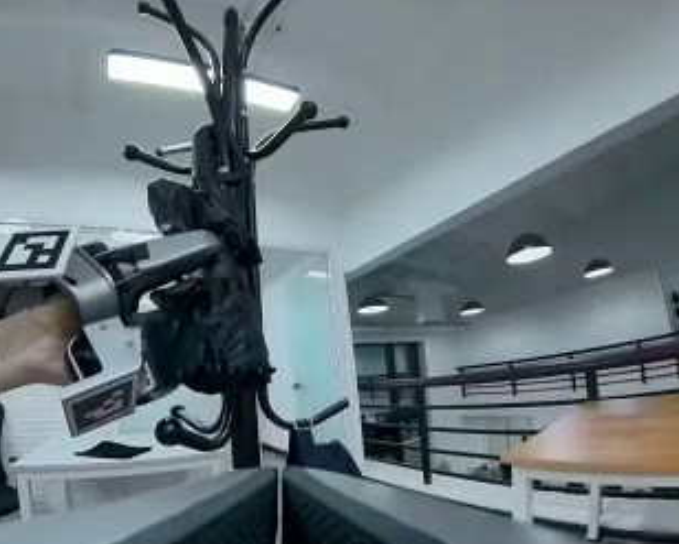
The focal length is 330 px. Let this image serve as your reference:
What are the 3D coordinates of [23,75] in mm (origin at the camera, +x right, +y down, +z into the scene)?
(-2697, -1858, 1930)

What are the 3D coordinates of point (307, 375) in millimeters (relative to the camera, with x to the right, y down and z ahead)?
(-354, 1217, 3776)

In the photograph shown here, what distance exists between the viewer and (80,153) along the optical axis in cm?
257.0

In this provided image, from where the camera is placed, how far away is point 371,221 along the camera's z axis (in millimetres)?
3509

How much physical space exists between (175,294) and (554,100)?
262.2cm

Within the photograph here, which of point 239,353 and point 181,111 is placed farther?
point 181,111

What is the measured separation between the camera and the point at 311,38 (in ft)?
8.572

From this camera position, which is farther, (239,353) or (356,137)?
(356,137)

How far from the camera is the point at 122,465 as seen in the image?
4.016ft

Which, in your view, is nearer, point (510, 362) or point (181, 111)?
point (181, 111)

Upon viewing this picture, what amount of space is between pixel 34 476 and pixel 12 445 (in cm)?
135.4

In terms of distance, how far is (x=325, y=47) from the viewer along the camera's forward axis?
8.877 feet

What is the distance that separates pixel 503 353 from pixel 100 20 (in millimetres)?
9018

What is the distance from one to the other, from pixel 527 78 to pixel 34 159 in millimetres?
4257

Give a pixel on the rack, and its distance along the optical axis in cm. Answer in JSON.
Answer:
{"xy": [228, 106], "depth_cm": 42.9}

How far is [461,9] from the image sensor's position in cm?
252.3

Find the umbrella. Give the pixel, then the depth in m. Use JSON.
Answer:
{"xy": [201, 322], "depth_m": 0.242}

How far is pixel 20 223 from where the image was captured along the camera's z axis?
2.112 meters

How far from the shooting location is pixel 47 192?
2323 mm
